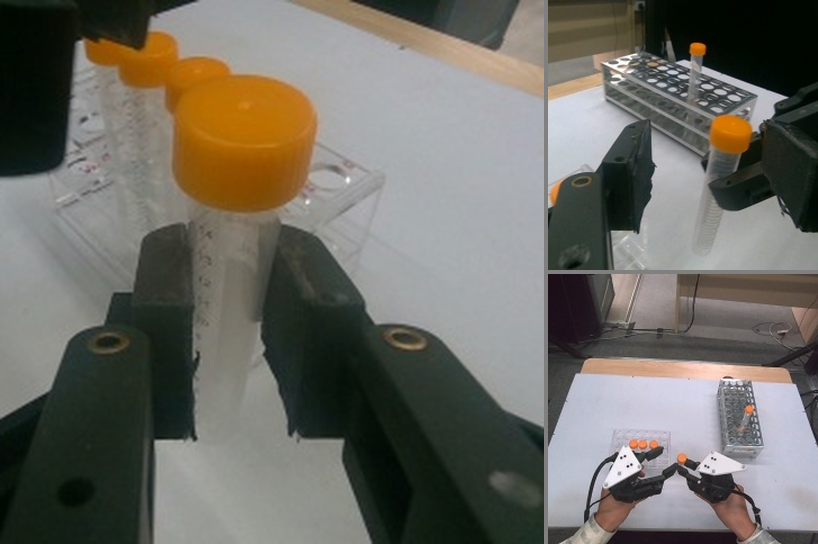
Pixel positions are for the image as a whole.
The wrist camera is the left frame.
Can you tell how far the point at x=121, y=343 is from the camera? A rough figure will do. -> The depth at the point at x=121, y=343 is 67 mm.
Of the orange cap near x=239, y=141 and the point at x=447, y=293, which has the smaller depth? -> Between the orange cap near x=239, y=141 and the point at x=447, y=293, the one more in the foreground is the orange cap near x=239, y=141.
I'm trying to tell which is farther from the camera, the point at x=397, y=212 or the point at x=417, y=354. -> Between the point at x=417, y=354 and the point at x=397, y=212, the one that lies farther from the camera is the point at x=397, y=212.
Estimate depth: the point at x=492, y=429. A rough figure will do. -> The depth at the point at x=492, y=429 is 59 mm.
For this image, determine the depth of the point at x=283, y=241. A rough figure will do. -> Judging by eye, the point at x=283, y=241 is 89 mm from the camera.
what is distance of the point at x=529, y=153 to the camera
A rough figure will do. -> The depth at the point at x=529, y=153 is 359 mm.
